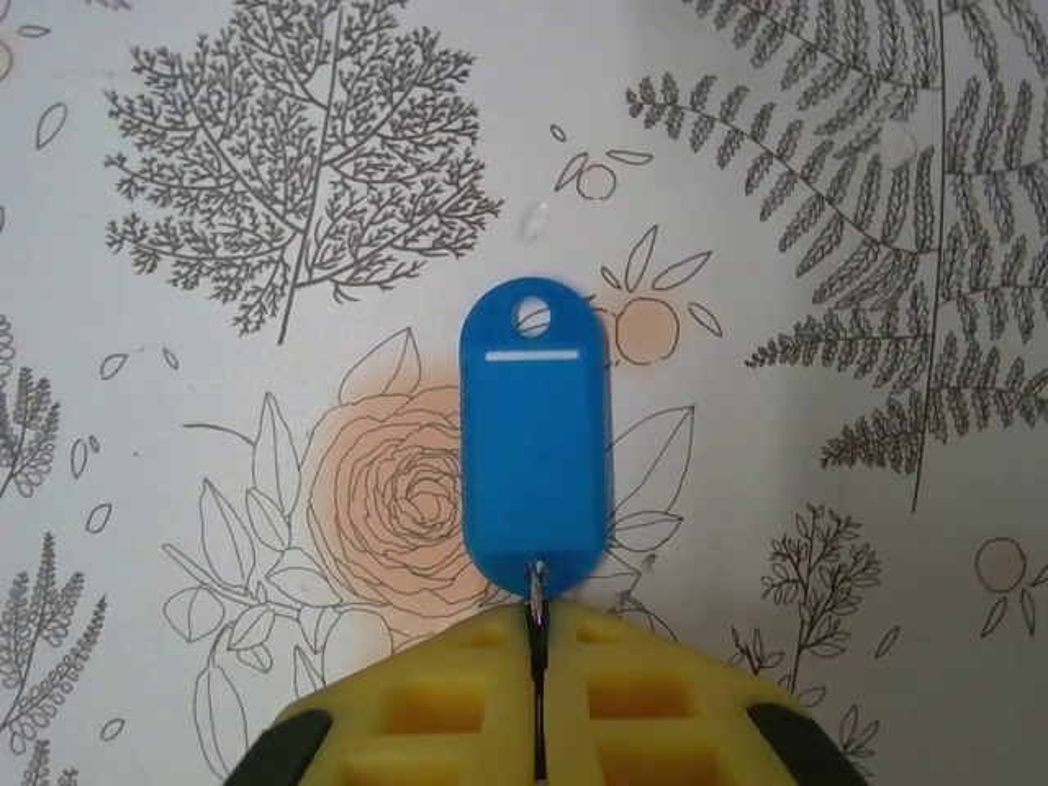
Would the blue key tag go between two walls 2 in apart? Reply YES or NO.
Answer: YES
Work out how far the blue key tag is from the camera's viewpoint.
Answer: 3.8 in
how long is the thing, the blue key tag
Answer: 1.7 in
